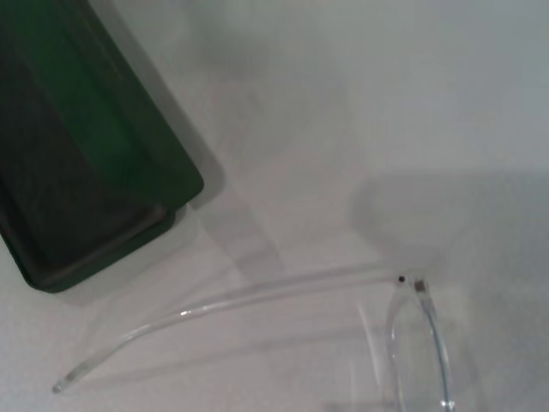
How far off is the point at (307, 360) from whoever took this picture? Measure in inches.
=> 8.3 in or so.
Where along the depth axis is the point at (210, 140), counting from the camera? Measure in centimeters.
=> 24.0 cm from the camera.
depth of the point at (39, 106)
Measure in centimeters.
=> Looks like 22.8 cm.
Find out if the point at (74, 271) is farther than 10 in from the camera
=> No
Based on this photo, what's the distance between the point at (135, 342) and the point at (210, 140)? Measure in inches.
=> Approximately 3.7 in.
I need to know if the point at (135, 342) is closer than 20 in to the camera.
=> Yes
